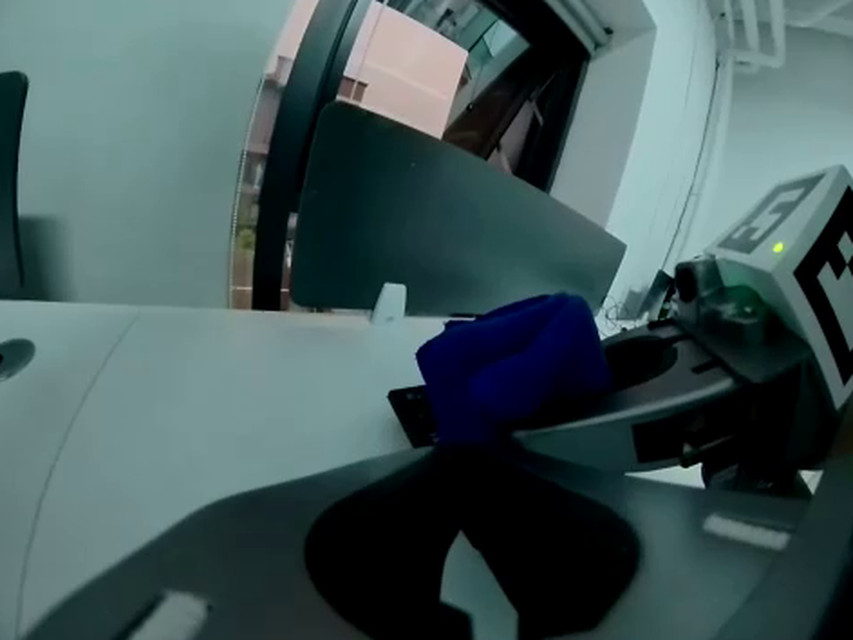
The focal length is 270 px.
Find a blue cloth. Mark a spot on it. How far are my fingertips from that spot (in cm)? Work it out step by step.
Where the fingertips would meet: at (482, 436), depth ≈ 11.0 cm
Blue cloth: at (530, 357), depth ≈ 10.2 cm
Ahead = object depth - fingertip depth = 10.2 - 11.0 = -0.8 cm
Right of the fingertips ≈ 1.8 cm
Down from the fingertips ≈ -3.6 cm
Straight-line distance = sqrt(ahead^2 + right^2 + down^2) = sqrt((-0.8)^2 + 1.8^2 + (-3.6)^2) = 4.1 cm
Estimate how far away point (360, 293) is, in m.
0.332
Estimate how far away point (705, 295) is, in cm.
11.1
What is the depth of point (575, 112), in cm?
78.4
